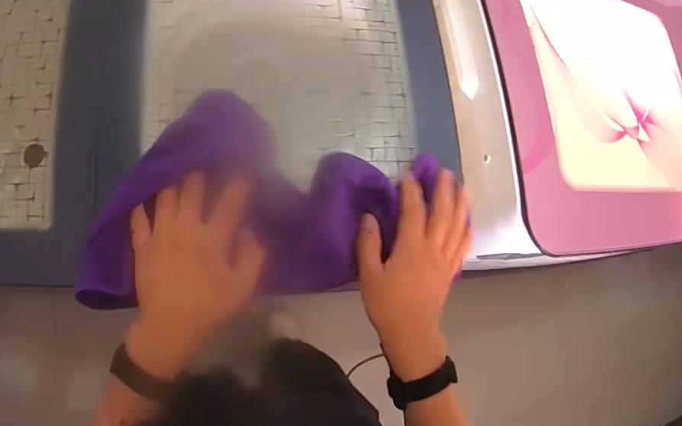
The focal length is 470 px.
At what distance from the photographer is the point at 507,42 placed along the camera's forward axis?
0.494 meters

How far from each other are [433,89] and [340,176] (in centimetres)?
16.1

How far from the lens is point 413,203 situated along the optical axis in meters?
0.434

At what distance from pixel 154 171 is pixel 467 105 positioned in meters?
0.366

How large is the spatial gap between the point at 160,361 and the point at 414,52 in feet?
1.336

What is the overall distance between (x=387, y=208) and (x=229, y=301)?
0.164m

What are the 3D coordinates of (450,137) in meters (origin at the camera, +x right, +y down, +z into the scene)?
(0.121, -0.080, 0.495)

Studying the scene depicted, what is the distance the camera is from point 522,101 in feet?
1.597

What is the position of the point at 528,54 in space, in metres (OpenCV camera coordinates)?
(0.229, -0.179, 0.498)

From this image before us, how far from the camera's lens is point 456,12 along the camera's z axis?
53.8 cm

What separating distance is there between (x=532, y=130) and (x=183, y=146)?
0.369 metres

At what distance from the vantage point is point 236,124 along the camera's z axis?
0.405 metres

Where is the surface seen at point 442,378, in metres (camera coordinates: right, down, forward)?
(0.100, 0.153, 0.411)

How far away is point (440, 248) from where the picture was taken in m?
0.437

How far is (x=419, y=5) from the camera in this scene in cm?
50.4

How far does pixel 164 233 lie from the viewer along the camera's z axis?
36.6 cm

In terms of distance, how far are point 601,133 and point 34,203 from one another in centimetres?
63.7

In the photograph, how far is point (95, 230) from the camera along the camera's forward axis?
35.2 cm
